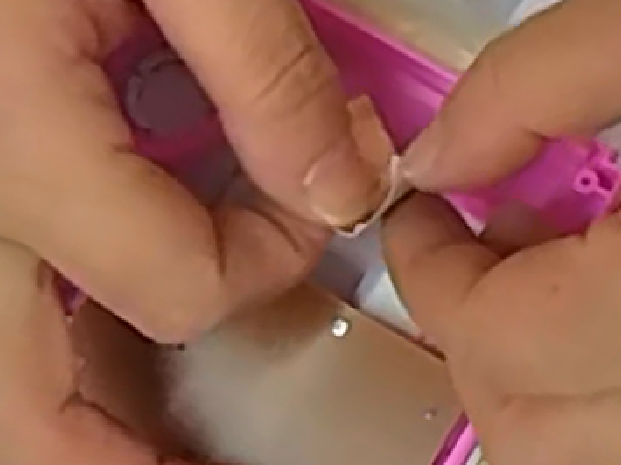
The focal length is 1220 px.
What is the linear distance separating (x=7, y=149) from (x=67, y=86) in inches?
0.50

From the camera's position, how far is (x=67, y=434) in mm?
203

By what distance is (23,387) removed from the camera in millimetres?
200

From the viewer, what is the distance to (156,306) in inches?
7.55

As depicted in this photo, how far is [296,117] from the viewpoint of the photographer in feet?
0.649

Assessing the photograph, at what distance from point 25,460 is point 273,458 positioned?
1.93 inches

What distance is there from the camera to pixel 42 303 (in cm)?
20.1

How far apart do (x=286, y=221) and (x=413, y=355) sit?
43mm

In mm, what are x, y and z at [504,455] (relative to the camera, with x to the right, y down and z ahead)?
(32, 37, 196)

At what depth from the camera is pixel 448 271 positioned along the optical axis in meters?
0.192

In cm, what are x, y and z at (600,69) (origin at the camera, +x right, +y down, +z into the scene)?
(4.4, -2.5, 18.1)

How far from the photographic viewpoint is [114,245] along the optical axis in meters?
0.186

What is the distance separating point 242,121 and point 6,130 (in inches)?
1.48

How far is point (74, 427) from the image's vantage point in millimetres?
204

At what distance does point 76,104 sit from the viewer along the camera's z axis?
18.2cm

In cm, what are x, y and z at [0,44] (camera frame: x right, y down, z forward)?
(-4.2, -2.6, 17.7)

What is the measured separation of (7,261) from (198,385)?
5.4 centimetres
